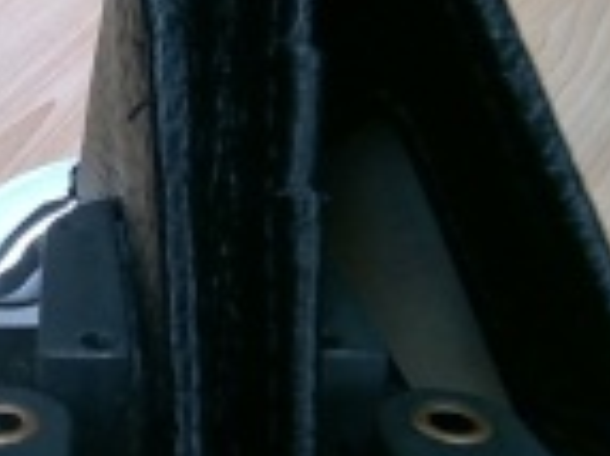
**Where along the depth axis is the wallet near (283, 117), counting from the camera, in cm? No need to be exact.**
Around 8 cm.

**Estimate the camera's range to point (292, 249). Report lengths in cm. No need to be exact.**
Estimated at 8 cm.

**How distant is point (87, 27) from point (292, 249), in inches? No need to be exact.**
Approximately 15 in.

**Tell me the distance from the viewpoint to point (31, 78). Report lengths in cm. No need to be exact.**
41 cm or so.

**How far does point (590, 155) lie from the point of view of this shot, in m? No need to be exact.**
About 0.44 m from the camera.

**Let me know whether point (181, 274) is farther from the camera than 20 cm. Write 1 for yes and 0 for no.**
0

